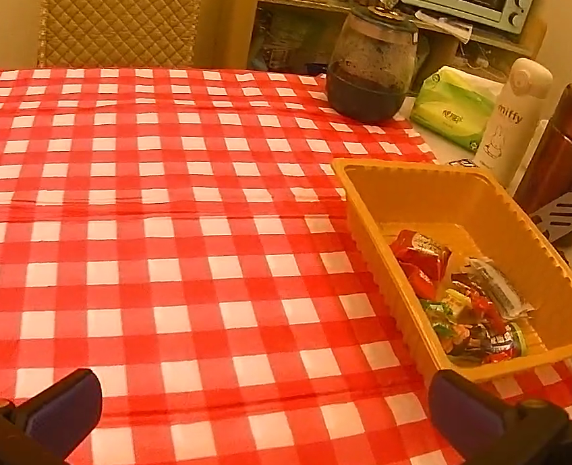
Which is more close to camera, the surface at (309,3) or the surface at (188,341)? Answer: The surface at (188,341)
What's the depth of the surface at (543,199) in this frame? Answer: About 59.2 cm
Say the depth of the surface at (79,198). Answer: About 48.2 cm
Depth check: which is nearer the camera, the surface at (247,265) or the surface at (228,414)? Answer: The surface at (228,414)
